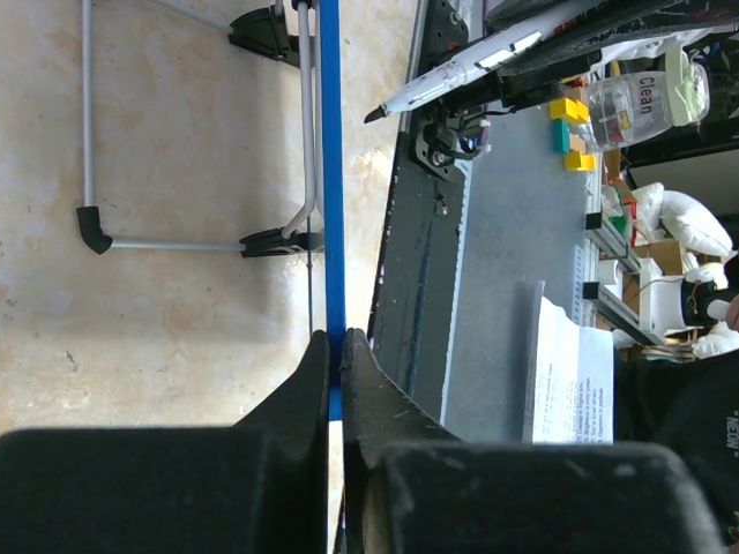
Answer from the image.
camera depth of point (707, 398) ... 94.1 centimetres
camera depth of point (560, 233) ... 79.6 centimetres
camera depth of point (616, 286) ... 96.8 centimetres
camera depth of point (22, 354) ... 23.0 centimetres
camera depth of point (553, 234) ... 77.2 centimetres
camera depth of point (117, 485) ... 3.1 centimetres
